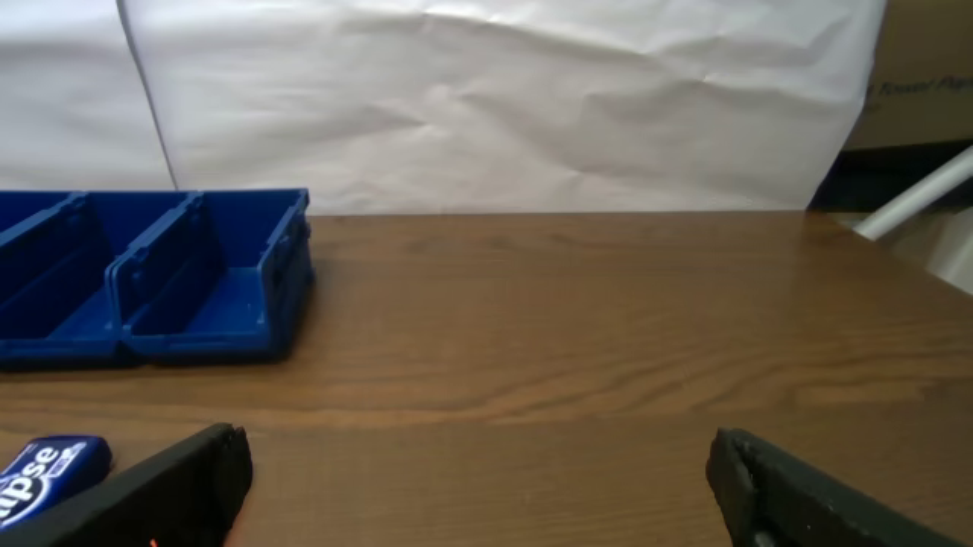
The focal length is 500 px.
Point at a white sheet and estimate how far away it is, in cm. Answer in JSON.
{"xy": [502, 91], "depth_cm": 54.7}
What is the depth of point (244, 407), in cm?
33.4
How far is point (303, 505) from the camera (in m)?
0.272
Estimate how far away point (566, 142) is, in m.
0.585
